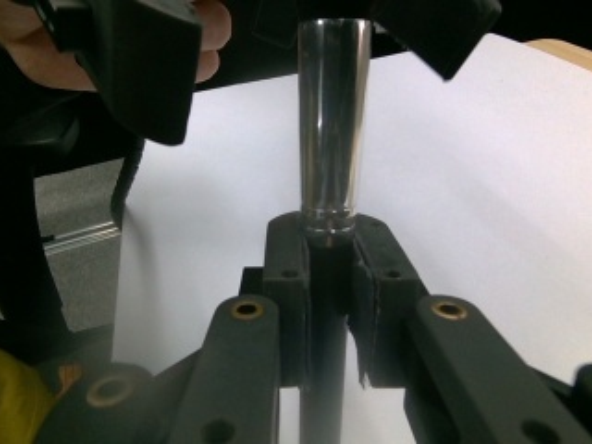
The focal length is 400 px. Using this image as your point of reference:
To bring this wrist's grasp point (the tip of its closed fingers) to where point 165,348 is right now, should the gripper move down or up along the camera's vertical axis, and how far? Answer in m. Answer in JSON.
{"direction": "down", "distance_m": 0.067}

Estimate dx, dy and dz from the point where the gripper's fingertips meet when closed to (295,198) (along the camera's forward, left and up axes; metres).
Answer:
(0.210, 0.007, 0.025)

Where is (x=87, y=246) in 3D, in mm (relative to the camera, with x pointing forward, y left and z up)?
(1375, 723, -87)

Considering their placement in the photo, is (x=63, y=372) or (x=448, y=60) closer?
(x=448, y=60)

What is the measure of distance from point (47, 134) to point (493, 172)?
380mm

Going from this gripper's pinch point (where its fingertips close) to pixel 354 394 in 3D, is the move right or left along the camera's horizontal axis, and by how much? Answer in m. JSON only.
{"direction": "right", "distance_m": 0.022}

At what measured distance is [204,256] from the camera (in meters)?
0.283

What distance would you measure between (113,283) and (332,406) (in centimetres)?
128.4

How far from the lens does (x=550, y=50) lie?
1.788 ft

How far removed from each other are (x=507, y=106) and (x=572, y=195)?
0.466 ft

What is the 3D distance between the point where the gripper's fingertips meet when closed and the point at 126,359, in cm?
17.0

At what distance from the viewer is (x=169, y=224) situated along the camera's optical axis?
313 millimetres

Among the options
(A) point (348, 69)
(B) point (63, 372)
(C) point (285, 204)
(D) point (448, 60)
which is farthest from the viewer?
(B) point (63, 372)

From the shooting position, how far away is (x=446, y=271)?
25.4 centimetres

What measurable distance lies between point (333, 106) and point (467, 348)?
45 millimetres

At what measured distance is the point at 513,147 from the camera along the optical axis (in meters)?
0.348

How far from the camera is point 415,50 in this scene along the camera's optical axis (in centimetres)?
13.0

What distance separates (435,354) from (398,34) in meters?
0.109

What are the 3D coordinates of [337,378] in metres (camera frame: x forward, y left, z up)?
(0.095, -0.010, -0.037)

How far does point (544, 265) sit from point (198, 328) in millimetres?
215

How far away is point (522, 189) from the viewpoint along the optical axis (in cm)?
30.6

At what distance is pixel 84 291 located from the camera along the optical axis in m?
1.225

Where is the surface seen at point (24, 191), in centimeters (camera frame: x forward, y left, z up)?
(38.8, 26.7, 3.0)

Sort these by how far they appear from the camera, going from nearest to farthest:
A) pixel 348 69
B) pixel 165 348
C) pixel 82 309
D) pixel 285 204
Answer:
pixel 348 69
pixel 165 348
pixel 285 204
pixel 82 309

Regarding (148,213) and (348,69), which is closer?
(348,69)

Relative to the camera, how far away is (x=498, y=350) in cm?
6.0

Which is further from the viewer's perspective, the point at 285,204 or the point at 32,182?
the point at 32,182
